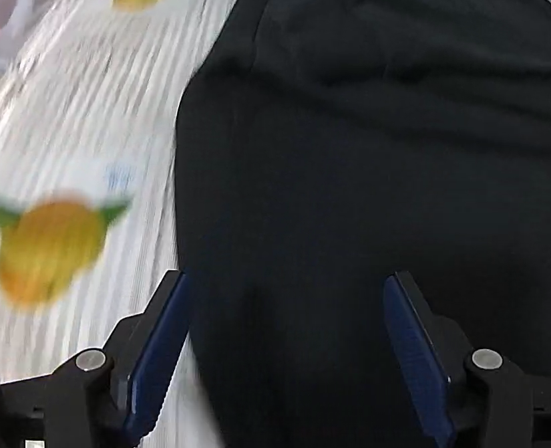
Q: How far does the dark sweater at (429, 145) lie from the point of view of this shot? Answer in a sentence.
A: It's about 23.6 cm away.
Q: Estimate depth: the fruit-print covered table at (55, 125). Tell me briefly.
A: Around 22.5 cm.
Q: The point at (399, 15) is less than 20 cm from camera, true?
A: No.
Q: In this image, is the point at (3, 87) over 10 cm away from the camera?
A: Yes.
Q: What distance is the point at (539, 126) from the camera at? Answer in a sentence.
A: That's 26.8 cm.
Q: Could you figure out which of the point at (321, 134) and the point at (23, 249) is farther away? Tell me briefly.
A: Probably the point at (321, 134).
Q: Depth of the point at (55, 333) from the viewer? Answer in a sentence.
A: It's roughly 16.2 cm from the lens.
